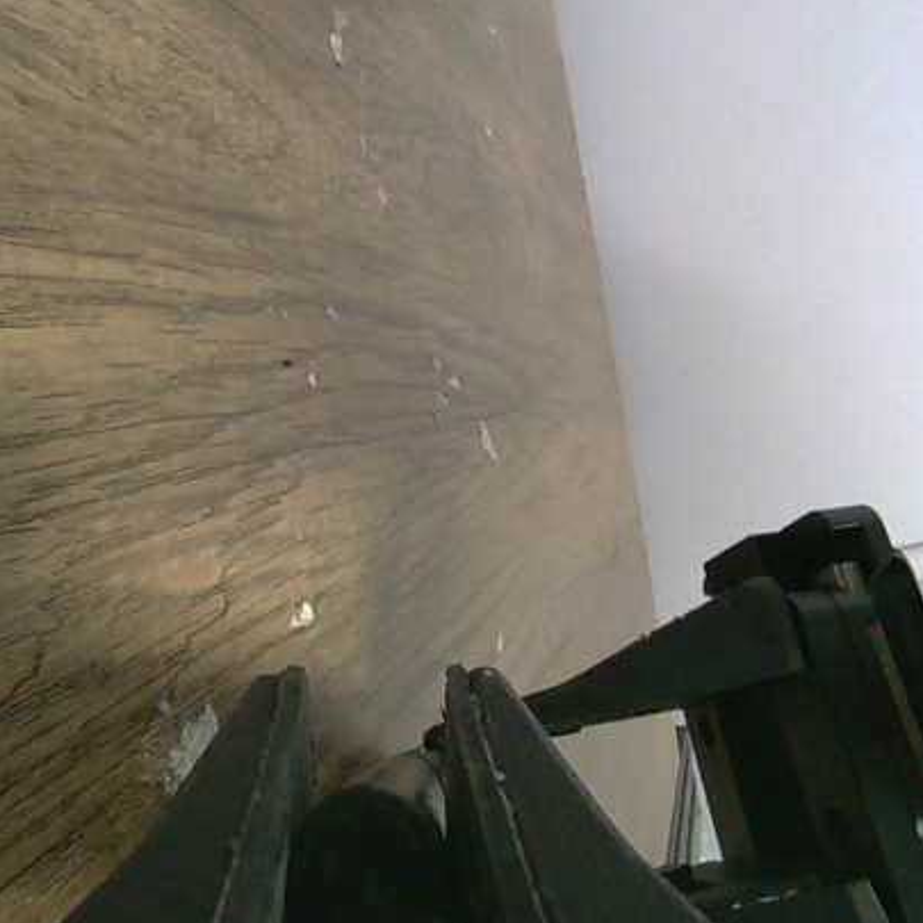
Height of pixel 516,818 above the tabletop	7 centimeters
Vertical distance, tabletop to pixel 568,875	7 centimeters
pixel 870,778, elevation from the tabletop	10 centimeters
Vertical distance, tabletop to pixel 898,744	10 centimeters
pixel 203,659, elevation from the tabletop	0 centimeters
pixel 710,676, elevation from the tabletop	7 centimeters
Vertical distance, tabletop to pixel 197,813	5 centimeters
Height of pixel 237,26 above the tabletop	0 centimeters
